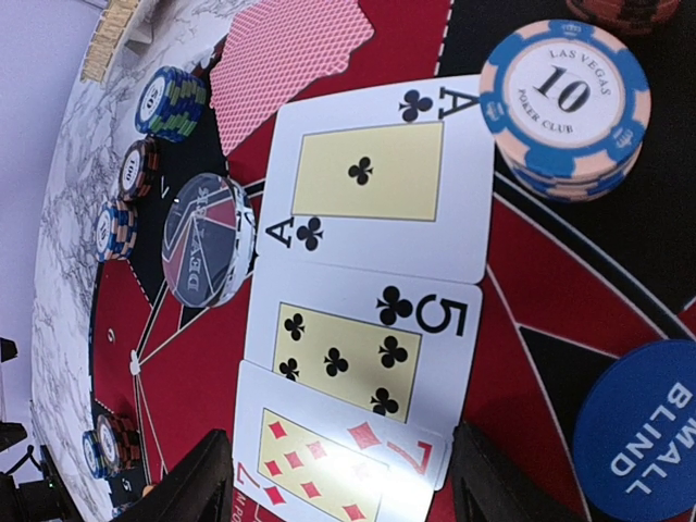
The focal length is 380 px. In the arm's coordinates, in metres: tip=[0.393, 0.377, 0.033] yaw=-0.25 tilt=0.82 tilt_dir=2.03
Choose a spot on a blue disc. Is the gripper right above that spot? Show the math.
Blue disc: pixel (634, 445)
Where the gripper would land: (377, 429)
Offset right in the image ~ 0.076 m
Offset up in the image ~ 0.001 m
Image right, in the arm's axes = (cos(yaw), sin(yaw)) = (cos(-0.25), sin(-0.25)) = (0.969, -0.247)
Image up, in the arm's axes = (-sin(yaw), cos(yaw)) = (0.247, 0.969)
Move = offset right * image right + offset up * image up = 0.076 * (0.969, -0.247) + 0.001 * (0.247, 0.969) = (0.074, -0.018) m
Goal = tip + move = (0.393, 0.377) + (0.074, -0.018) = (0.467, 0.359) m
Length of the move = sqrt(0.074**2 + (-0.018)**2) = 0.076 m
Lined up (within 0.02 m)? 0.076 >= 0.02, so no
